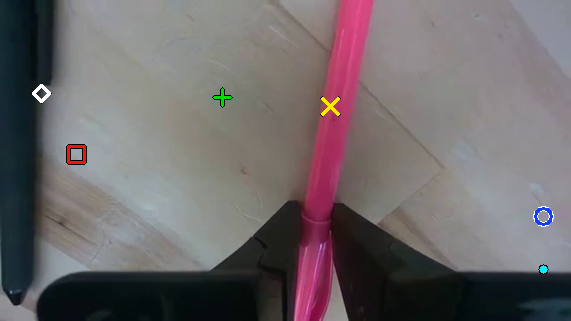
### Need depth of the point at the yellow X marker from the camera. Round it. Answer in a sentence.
Relative to the camera, the point at the yellow X marker sits at a depth of 9 cm.

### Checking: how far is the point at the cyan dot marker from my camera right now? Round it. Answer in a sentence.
The point at the cyan dot marker appears at a camera distance of 11 cm.

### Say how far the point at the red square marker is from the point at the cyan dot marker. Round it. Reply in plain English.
Straight-line distance, the point at the red square marker to the point at the cyan dot marker: 18 cm.

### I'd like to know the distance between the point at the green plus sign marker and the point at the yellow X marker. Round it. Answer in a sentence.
Measured point to point, the point at the green plus sign marker and the point at the yellow X marker are 4 cm apart.

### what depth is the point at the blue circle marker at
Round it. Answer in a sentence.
The point at the blue circle marker appears at a camera distance of 10 cm.

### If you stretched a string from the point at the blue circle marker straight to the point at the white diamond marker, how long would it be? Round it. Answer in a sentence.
The point at the blue circle marker and the point at the white diamond marker sit about 18 cm from each other.

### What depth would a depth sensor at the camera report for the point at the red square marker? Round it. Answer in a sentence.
The depth of the point at the red square marker is 11 cm.

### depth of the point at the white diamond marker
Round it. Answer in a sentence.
The point at the white diamond marker sits 10 cm from the camera.

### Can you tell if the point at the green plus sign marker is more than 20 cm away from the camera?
no

